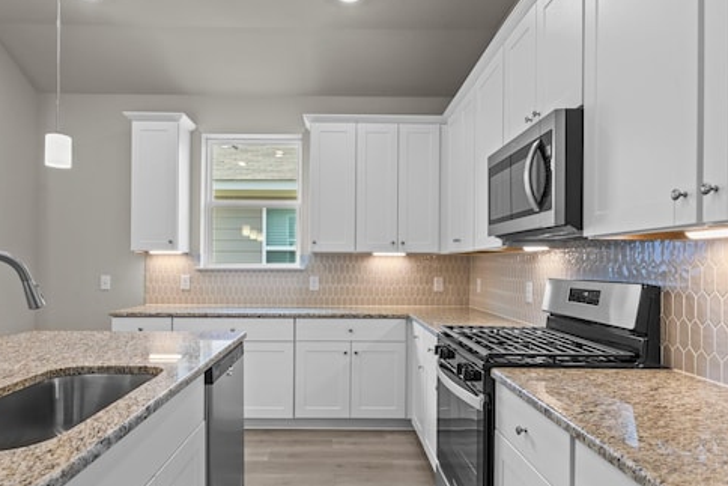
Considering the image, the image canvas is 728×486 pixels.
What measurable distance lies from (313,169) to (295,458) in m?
2.19

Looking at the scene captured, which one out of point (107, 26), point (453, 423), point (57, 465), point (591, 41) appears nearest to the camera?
point (57, 465)

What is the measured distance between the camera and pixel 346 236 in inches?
165

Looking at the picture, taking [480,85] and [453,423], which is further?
[480,85]

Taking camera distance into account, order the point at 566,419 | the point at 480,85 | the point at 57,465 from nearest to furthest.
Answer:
the point at 57,465 < the point at 566,419 < the point at 480,85

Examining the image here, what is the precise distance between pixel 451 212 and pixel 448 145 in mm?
555

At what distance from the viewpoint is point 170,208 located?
4122mm

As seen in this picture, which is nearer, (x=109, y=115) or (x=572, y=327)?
(x=572, y=327)

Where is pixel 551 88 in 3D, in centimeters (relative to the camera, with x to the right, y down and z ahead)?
(72, -60, 207)

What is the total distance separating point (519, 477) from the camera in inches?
60.6

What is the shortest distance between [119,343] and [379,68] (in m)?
3.01

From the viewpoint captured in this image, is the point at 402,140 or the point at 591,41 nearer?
the point at 591,41

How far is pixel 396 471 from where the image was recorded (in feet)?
10.2

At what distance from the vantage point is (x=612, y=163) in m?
1.62

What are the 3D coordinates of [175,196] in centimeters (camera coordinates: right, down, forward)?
(-152, -37, 412)

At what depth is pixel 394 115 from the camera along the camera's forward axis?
436 centimetres

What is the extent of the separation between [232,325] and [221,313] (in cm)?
12

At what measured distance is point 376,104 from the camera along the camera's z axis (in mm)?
4553

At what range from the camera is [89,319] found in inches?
173

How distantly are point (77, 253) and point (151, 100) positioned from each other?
4.85 ft

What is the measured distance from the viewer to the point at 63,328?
4.37 metres

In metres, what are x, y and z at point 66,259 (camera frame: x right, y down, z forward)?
(-2.58, 0.15, 4.40)

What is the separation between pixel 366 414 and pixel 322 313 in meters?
0.83
